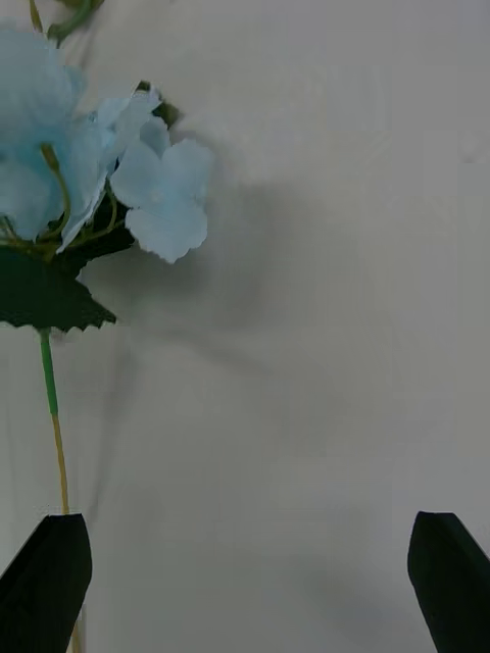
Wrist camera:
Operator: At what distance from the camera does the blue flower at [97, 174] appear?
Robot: 5.4 in
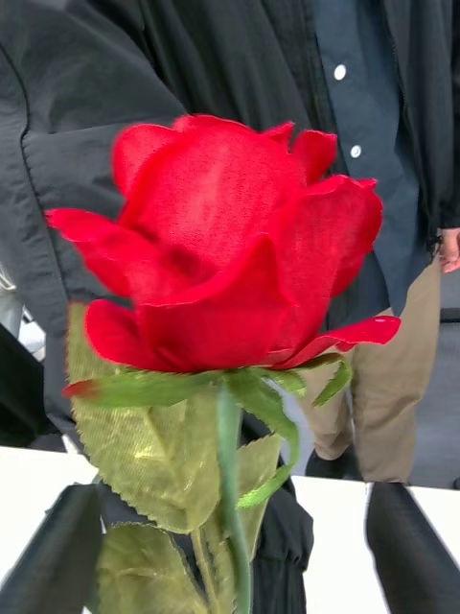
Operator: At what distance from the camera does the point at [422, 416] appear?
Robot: 46.5 in
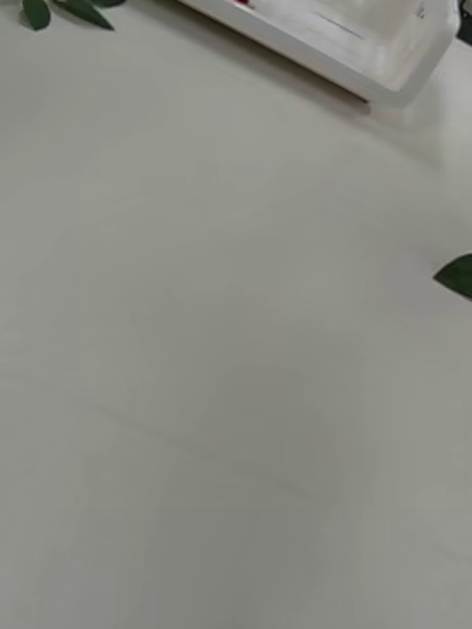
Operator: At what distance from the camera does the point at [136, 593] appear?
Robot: 11.7 in
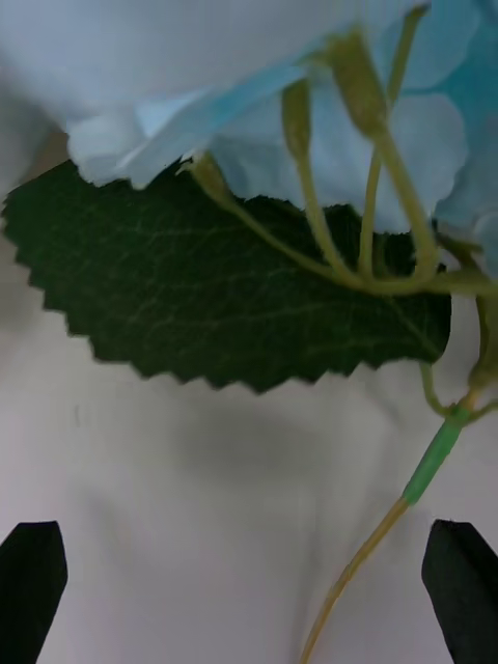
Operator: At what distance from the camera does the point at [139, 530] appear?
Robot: 5.7 in
